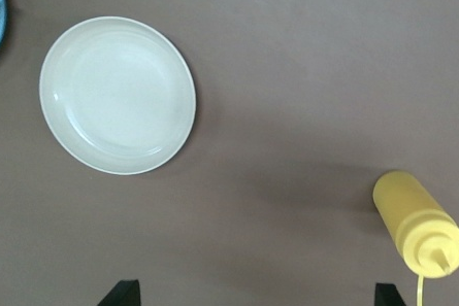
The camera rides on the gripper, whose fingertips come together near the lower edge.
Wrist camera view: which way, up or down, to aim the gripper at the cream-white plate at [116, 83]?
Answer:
Up
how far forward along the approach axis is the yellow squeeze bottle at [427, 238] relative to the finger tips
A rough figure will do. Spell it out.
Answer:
Twenty-one centimetres
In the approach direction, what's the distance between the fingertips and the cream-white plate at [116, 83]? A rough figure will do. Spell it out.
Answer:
Thirty-seven centimetres
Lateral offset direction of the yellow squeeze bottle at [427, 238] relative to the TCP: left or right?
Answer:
Right
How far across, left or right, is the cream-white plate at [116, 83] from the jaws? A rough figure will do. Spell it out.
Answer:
Left twenty-one centimetres
